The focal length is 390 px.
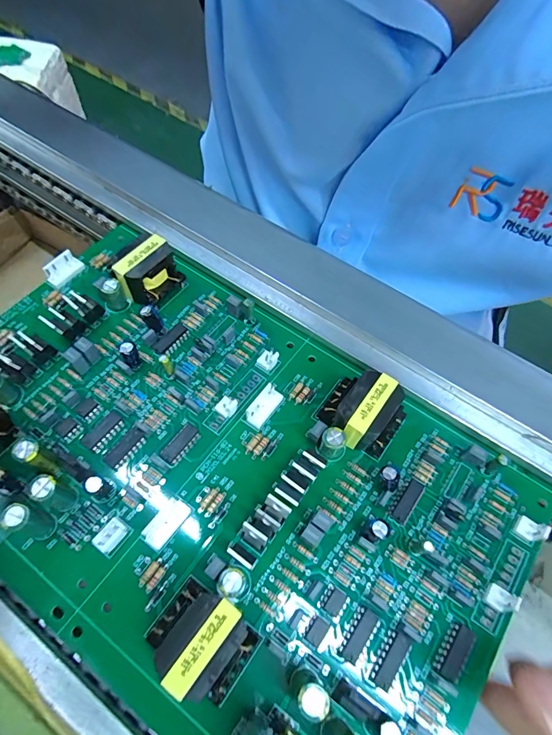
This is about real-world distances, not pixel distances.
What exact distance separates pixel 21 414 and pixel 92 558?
7.4 cm

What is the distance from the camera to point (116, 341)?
0.190m

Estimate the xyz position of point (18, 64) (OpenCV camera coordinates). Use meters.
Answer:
(-0.512, -0.574, 0.825)

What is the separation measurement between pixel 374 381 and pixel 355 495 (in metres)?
0.049

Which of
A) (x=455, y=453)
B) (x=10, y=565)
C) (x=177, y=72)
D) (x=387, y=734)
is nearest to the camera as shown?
(x=387, y=734)

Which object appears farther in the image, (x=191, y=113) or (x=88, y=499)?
(x=191, y=113)

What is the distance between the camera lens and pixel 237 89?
212 millimetres

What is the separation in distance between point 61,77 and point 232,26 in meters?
0.905

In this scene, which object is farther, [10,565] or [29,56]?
[29,56]

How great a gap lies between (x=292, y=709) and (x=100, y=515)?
100mm

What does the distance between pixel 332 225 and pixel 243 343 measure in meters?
0.090

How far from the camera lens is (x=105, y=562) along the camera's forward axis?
137 millimetres

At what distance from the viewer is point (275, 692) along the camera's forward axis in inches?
4.72

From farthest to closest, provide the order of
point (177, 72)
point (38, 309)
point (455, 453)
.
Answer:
1. point (177, 72)
2. point (38, 309)
3. point (455, 453)

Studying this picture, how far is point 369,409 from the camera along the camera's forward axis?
0.160 meters

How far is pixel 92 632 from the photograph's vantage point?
0.409ft

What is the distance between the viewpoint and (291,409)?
0.585ft

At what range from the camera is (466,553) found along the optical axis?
5.87 inches

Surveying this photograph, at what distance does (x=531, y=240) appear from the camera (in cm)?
19.0

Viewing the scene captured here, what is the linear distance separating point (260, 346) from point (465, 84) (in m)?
0.121

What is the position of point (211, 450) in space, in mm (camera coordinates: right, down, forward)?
(-29, 40, 165)

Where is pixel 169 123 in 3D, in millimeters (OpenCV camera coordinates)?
(-474, -1000, 1798)

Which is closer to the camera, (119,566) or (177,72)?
(119,566)
